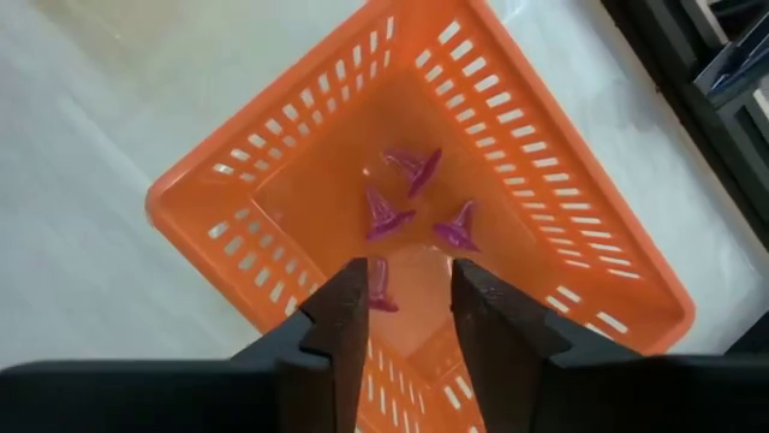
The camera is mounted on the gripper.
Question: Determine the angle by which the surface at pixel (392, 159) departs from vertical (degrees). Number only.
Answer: 87

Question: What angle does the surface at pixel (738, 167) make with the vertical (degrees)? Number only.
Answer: 6

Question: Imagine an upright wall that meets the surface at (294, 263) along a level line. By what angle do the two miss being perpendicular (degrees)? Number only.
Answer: 77

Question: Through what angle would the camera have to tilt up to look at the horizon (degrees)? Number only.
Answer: 79

